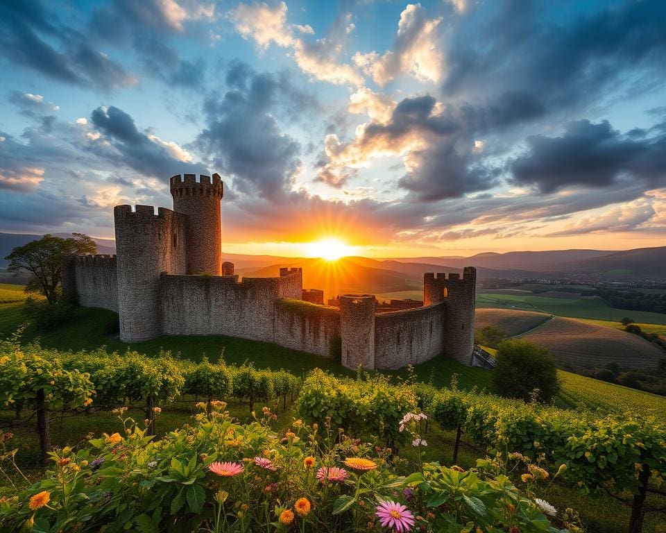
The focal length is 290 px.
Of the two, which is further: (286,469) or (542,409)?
(542,409)

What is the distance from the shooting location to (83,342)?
26297mm

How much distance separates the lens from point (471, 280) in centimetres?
2909

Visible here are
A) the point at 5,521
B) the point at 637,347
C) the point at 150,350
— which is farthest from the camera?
the point at 637,347

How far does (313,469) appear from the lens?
241cm

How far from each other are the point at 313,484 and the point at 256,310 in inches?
936

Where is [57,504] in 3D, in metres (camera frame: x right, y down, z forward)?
(-1.95, 1.68, 2.05)

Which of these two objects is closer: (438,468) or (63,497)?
(63,497)

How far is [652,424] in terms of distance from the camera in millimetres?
6953

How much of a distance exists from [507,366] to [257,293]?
22276 millimetres

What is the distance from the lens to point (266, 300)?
2495 centimetres

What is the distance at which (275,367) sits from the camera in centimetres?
2145

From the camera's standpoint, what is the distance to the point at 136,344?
24.4m

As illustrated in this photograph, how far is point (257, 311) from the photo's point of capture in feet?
82.1

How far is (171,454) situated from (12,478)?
7.53m

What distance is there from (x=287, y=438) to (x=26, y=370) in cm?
717

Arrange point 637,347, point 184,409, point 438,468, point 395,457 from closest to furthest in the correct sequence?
point 438,468, point 395,457, point 184,409, point 637,347

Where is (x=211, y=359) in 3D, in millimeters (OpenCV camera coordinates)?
(-9194, 7034, 22047)

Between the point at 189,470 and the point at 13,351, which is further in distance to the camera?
the point at 13,351

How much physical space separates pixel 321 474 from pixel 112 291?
123 feet

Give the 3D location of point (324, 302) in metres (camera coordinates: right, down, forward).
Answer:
(-1.00, 4.22, 33.62)

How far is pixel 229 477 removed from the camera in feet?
7.35

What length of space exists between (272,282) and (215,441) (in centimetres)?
2263
